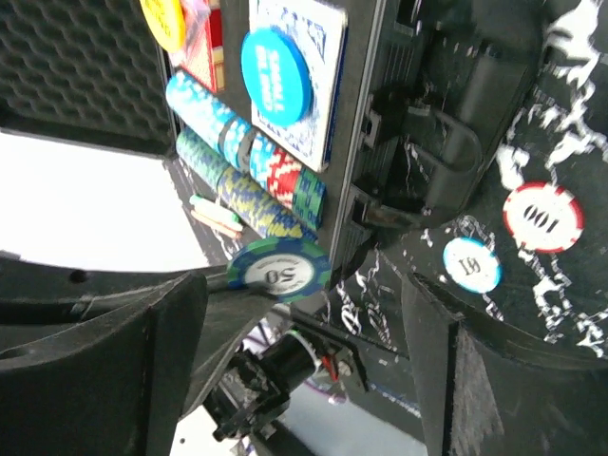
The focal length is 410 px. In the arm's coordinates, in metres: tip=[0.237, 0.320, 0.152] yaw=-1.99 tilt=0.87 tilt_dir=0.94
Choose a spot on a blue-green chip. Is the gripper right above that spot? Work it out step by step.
Blue-green chip: pixel (282, 265)
Spot straight below the gripper: (471, 172)
Error right in the picture ≈ -0.011 m
Error up in the picture ≈ -0.002 m
Picture right, in the arm's axes = (cos(yaw), sin(yaw)) = (cos(-1.99), sin(-1.99)) = (-0.407, -0.913)
Picture up, in the arm's axes = (-sin(yaw), cos(yaw)) = (0.913, -0.407)
Move = error right * picture right + error up * picture up = -0.011 * (-0.407, -0.913) + (-0.002) * (0.913, -0.407) = (0.003, 0.011) m
Goal = tip + move = (0.237, 0.320) + (0.003, 0.011) = (0.240, 0.331) m
Distance to move = sqrt(0.003^2 + 0.011^2) = 0.011 m
Lined up (within 0.02 m)? 0.011 < 0.02, so yes
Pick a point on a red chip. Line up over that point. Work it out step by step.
Red chip: pixel (542, 213)
Spot straight below the gripper: (471, 172)
Error right in the picture ≈ 0.032 m
Error up in the picture ≈ -0.021 m
Picture right, in the arm's axes = (cos(yaw), sin(yaw)) = (cos(-1.99), sin(-1.99)) = (-0.407, -0.913)
Picture up, in the arm's axes = (-sin(yaw), cos(yaw)) = (0.913, -0.407)
Move = error right * picture right + error up * picture up = 0.032 * (-0.407, -0.913) + (-0.021) * (0.913, -0.407) = (-0.032, -0.021) m
Goal = tip + move = (0.237, 0.320) + (-0.032, -0.021) = (0.205, 0.299) m
Distance to move = sqrt((-0.032)^2 + (-0.021)^2) = 0.038 m
Lined up to begin with (within 0.02 m)? 0.038 >= 0.02, so no
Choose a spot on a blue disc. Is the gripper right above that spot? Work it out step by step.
Blue disc: pixel (274, 66)
Spot straight below the gripper: (471, 172)
Error right in the picture ≈ -0.091 m
Error up in the picture ≈ 0.039 m
Picture right, in the arm's axes = (cos(yaw), sin(yaw)) = (cos(-1.99), sin(-1.99)) = (-0.407, -0.913)
Picture up, in the arm's axes = (-sin(yaw), cos(yaw)) = (0.913, -0.407)
Move = error right * picture right + error up * picture up = -0.091 * (-0.407, -0.913) + 0.039 * (0.913, -0.407) = (0.073, 0.067) m
Goal = tip + move = (0.237, 0.320) + (0.073, 0.067) = (0.310, 0.387) m
Distance to move = sqrt(0.073^2 + 0.067^2) = 0.099 m
Lined up (within 0.02 m)? 0.099 >= 0.02, so no
